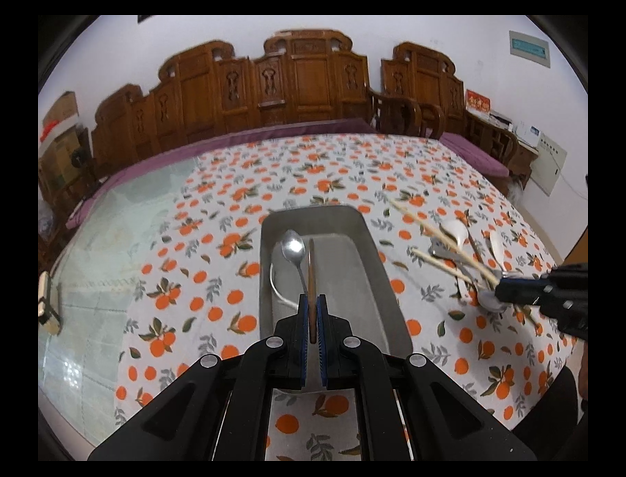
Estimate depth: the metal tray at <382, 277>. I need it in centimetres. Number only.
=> 21.1
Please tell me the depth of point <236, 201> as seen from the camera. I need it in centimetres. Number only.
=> 37.7
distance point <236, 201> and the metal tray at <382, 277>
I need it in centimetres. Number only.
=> 30.0
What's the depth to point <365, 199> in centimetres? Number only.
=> 36.7
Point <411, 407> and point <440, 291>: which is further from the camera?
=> point <440, 291>
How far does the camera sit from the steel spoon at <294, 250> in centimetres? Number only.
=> 26.7
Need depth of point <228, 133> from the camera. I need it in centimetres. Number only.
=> 106.9
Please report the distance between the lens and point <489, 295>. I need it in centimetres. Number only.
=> 20.2
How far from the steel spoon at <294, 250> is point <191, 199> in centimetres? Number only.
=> 29.2
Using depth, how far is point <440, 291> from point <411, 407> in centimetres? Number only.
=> 23.0
